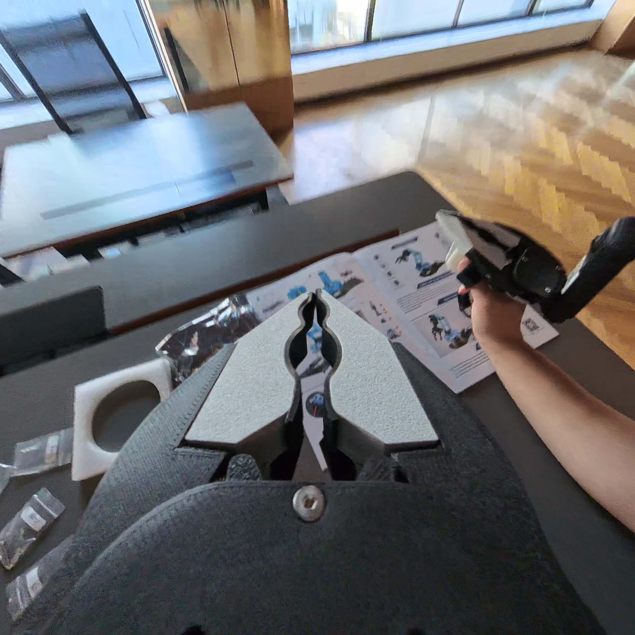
Tell me how far it is between the spot at pixel [473, 84] and the spot at pixel [446, 87]. I need it in metres. No need to be exact. Tell me briefly.
About 0.4 meters.
Let me check the distance from the spot at pixel [429, 232] to the spot at pixel [329, 571]. I need it in metres. No need to be exact. Tell me briefly.
0.6 meters
Give me the range from the camera to the spot at pixel [603, 198]. I need it in metres. No need to be exact. Answer in a sentence.
It's about 2.2 meters away.
